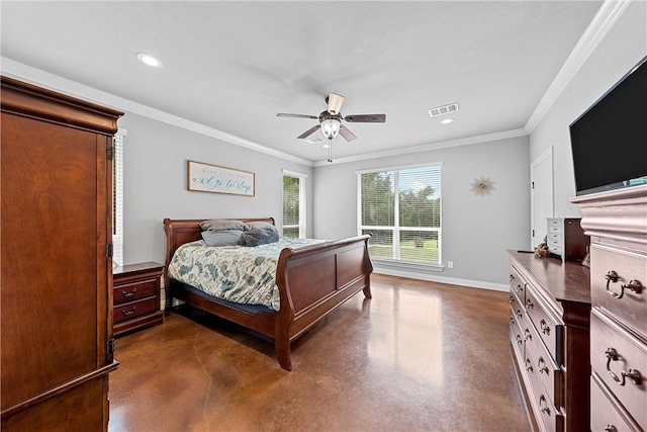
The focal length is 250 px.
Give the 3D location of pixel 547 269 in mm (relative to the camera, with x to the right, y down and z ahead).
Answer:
(1387, 332, 1526)

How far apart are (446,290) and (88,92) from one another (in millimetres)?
5422

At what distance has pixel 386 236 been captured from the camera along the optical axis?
524 centimetres

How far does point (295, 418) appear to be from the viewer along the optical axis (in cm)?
157

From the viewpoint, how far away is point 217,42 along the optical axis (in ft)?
6.35

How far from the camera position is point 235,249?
3.06m

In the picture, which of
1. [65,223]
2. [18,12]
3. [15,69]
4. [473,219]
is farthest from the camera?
[473,219]

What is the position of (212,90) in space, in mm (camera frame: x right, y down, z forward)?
(-1212, -1373, 2699)

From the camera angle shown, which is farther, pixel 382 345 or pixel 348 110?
pixel 348 110

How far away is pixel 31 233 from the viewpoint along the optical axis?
2.65 ft

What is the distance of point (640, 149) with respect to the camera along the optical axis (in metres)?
1.15

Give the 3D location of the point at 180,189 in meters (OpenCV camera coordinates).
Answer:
(-2.08, -0.38, 3.58)

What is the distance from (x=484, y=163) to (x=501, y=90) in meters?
1.76

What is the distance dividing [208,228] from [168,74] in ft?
6.55

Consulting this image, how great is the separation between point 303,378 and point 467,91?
322 cm

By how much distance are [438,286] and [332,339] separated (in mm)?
2579

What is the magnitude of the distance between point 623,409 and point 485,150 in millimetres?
4327

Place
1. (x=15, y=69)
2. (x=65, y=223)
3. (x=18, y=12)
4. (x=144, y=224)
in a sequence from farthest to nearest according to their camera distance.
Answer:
(x=144, y=224) → (x=15, y=69) → (x=18, y=12) → (x=65, y=223)

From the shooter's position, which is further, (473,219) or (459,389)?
(473,219)

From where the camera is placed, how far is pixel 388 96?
9.10ft

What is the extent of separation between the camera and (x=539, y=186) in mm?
3271

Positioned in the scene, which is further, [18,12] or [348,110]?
[348,110]

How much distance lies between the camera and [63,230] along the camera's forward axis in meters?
0.88
